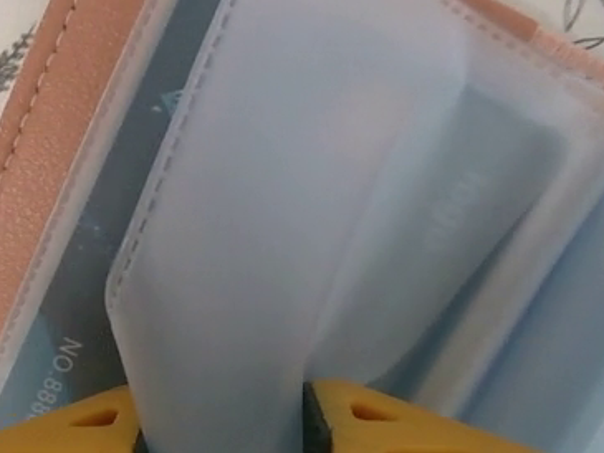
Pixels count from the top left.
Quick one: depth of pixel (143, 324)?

From the lens, pixel (143, 324) is about 0.083 m away.

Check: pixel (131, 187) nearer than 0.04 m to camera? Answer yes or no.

no

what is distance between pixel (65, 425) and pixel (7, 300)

Measured point to point, pixel (65, 425) and pixel (7, 300) are 0.026 m apart.

